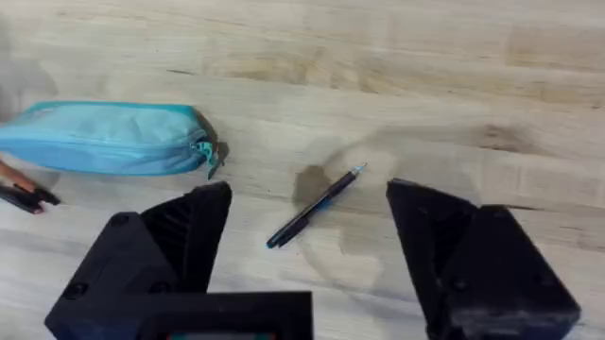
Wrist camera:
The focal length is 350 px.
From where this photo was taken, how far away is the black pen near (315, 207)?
39.1cm
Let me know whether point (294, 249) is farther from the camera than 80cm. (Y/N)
N
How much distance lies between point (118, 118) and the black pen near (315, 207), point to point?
22.9cm
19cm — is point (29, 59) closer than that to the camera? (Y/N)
N
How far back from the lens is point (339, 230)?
39.4cm
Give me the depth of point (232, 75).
40.8cm
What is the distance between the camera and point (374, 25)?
38.7cm
